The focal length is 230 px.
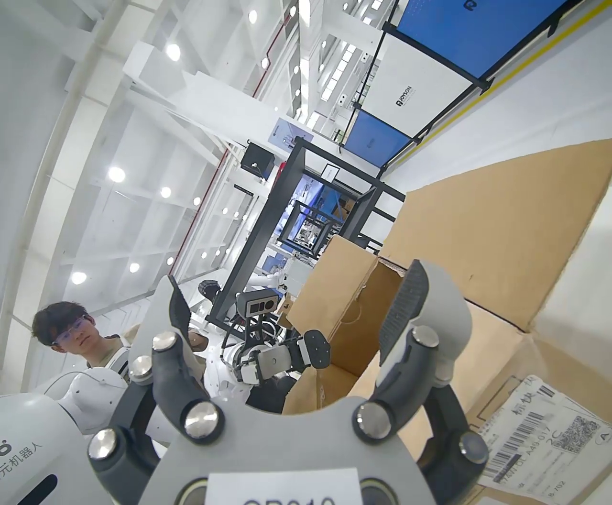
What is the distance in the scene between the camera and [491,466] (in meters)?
0.132

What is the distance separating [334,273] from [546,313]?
358 mm

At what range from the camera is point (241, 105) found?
3.519 metres

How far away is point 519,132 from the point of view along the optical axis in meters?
1.300

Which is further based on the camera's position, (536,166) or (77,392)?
(77,392)

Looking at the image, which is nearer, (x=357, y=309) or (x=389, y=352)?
(x=389, y=352)

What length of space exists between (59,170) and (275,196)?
4.295 m

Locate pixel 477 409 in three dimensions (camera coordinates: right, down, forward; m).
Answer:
(0.105, 0.091, 0.126)

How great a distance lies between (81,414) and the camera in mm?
442

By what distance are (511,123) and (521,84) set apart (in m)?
0.406

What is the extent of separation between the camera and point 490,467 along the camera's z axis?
0.132 meters

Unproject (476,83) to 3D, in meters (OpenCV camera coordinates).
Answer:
(1.683, -1.567, 1.974)

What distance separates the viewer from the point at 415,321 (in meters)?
0.078

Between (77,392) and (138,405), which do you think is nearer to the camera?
(138,405)

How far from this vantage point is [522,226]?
0.144 meters

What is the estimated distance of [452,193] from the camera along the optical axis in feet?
0.812

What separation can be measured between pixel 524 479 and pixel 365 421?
0.187m
